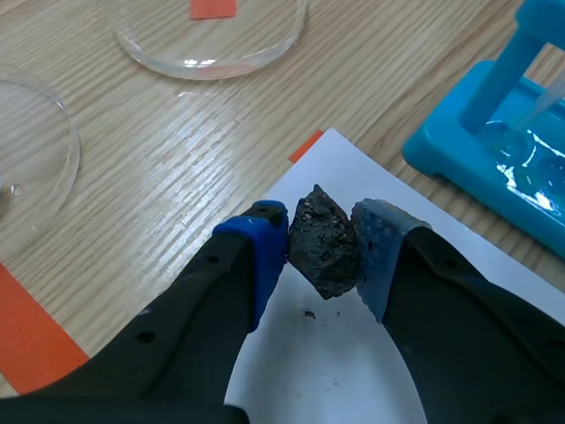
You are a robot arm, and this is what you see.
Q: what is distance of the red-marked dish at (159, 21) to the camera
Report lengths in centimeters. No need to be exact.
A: It's 19 cm away.
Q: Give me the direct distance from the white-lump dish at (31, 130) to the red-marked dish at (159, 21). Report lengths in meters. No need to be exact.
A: 0.08 m or so.
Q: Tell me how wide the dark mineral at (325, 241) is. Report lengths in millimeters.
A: It measures about 29 mm.
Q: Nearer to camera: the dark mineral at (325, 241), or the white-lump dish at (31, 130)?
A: The dark mineral.
